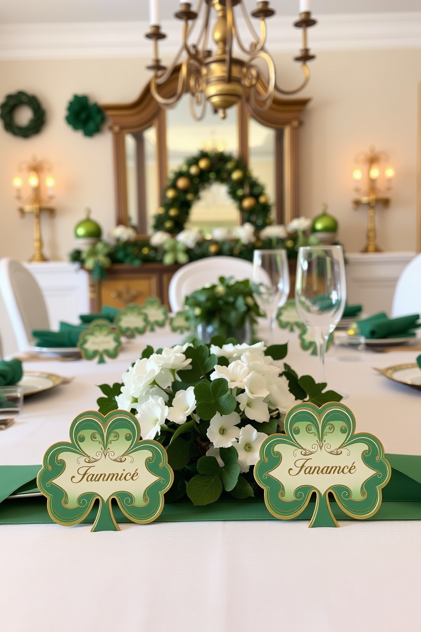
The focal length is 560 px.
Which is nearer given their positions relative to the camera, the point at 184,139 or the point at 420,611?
the point at 420,611

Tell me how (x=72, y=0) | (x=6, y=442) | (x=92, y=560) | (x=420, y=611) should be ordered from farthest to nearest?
(x=72, y=0) → (x=6, y=442) → (x=92, y=560) → (x=420, y=611)

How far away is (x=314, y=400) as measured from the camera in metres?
0.63

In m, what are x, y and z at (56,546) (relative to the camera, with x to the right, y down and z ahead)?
(-0.12, 0.19, 0.45)

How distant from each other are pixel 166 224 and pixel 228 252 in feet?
1.84

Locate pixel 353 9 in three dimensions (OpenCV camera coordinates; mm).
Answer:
(1031, -2203, 4000)

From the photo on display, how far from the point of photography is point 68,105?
423 centimetres

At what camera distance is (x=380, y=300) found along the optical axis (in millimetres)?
4281

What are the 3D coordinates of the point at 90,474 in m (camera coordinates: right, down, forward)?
(-0.11, 0.14, 0.49)

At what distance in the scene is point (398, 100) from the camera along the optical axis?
4.30 meters

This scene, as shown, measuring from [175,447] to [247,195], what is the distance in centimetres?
378

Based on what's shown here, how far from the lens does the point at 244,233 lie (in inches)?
147

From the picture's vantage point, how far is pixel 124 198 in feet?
13.8

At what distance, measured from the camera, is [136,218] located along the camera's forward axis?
13.9 ft

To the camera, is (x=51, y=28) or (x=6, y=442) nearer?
(x=6, y=442)

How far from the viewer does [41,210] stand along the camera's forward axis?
4266 millimetres

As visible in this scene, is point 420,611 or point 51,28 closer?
point 420,611

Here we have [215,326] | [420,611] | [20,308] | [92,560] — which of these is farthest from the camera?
[20,308]

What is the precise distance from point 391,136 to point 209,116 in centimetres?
144

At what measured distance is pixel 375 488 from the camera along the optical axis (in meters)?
0.48

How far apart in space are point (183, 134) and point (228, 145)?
352 millimetres

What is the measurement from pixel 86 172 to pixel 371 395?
150 inches

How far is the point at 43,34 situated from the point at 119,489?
4.51 metres
